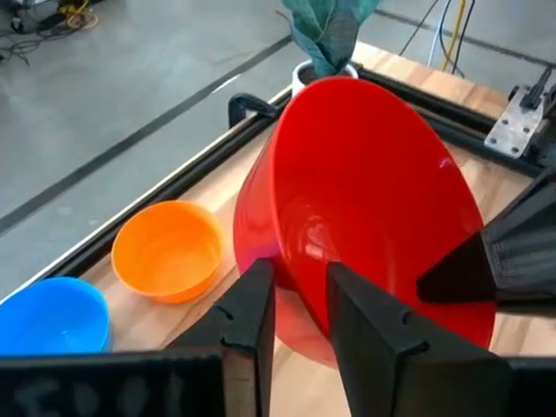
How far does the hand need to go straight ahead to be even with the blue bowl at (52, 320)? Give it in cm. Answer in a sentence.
Only counting the approach direction, the blue bowl at (52, 320) is forward of the fingertip plane by 21.8 cm.
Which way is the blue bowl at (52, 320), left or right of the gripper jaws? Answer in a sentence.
Aligning the TCP with the blue bowl at (52, 320) requires a shift to the left.
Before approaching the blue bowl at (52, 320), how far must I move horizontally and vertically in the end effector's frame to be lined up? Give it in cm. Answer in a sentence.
In gripper coordinates, pointing the fingers straight at the blue bowl at (52, 320) calls for a shift of 23.1 cm left and 17.5 cm down.
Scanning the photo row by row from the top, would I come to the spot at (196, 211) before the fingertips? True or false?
True.
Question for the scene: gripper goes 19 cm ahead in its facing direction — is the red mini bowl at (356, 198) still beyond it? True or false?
False.
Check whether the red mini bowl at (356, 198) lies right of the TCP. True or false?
True.
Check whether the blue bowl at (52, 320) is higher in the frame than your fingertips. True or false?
False.
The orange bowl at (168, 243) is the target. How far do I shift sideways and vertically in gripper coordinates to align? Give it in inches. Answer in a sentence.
The sideways and vertical offset from the gripper's axis to the orange bowl at (168, 243) is 5.2 in left and 5.2 in down.
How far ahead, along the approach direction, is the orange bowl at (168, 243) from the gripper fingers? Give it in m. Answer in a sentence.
The gripper's remaining advance to be level with the orange bowl at (168, 243) is 0.308 m.
